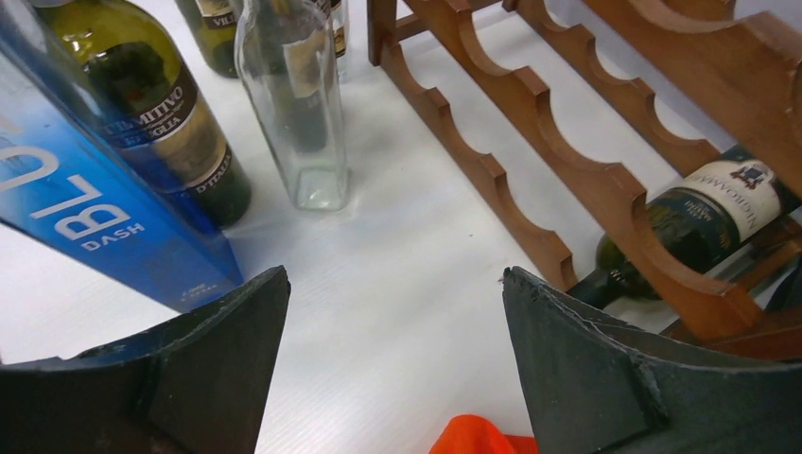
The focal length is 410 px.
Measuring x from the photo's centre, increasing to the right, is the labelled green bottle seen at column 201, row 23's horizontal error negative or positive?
Negative
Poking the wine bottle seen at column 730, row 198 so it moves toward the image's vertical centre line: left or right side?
Right
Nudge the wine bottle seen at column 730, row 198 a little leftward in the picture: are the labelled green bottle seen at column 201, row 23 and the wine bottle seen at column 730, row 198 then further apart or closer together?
Closer together
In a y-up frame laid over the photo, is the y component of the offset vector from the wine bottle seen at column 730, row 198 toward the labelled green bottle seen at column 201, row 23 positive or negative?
Positive
